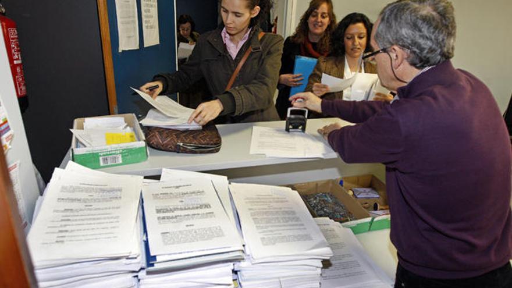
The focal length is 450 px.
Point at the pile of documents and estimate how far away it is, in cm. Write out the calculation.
Pixel: (288, 144)
Edges: (251, 139), (335, 152)
Span in pixels = √((335 - 251)² + (152 - 139)²) = 85 px
Real span ≈ 26.6 cm
Depth = focal length · real span / span in pixels = 450 · 26.6 / 85 = 140.8 cm
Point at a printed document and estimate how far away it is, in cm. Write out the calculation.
Pixel: (85, 218)
Edges: (28, 242), (139, 195)
Span in pixels = √((139 - 28)² + (242 - 195)²) = 121 px
Real span ≈ 27.5 cm
Depth = focal length · real span / span in pixels = 450 · 27.5 / 121 = 102.3 cm
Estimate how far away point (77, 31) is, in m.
1.856
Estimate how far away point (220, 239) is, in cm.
103.8
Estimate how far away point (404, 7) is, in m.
1.122
